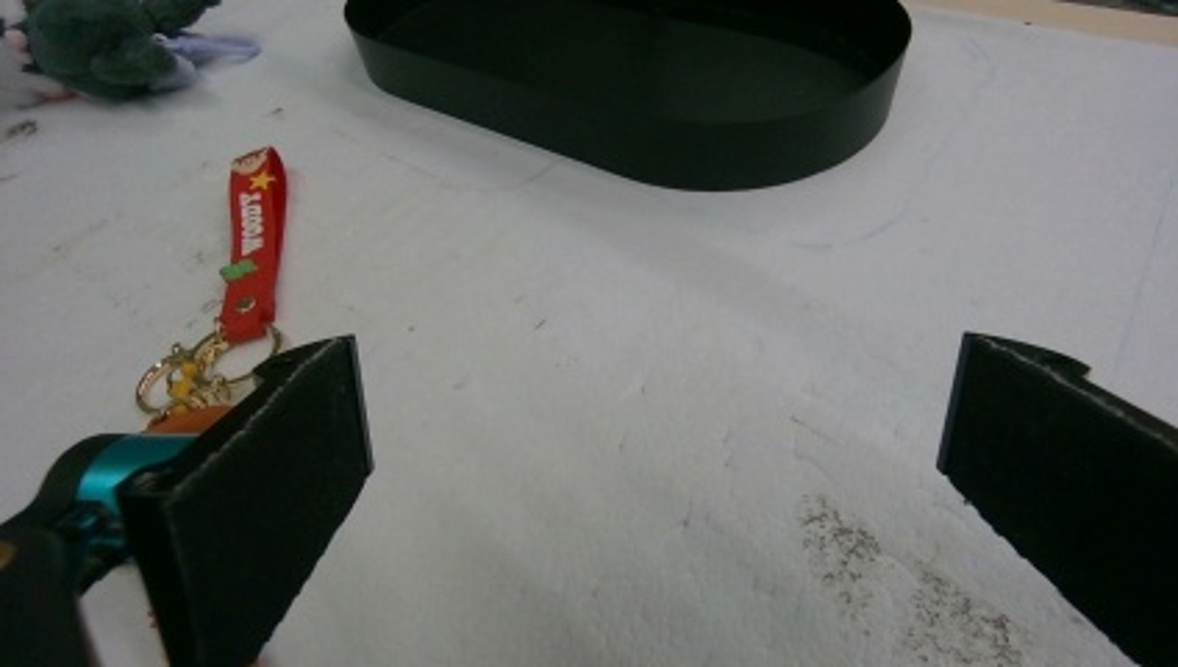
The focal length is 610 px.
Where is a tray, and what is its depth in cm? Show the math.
Location: (704, 93)
Edge pixels: (398, 95), (890, 95)
Apparent size = 890 − 398 = 492 px
Actual size ≈ 22.8 cm
Depth = focal length × actual size / apparent size = 610 × 22.8 / 492 = 28.3 cm
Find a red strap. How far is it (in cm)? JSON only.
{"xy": [259, 173], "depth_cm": 25.2}
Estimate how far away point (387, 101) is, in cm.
31.2
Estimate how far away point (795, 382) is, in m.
0.174
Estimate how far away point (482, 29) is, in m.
0.356
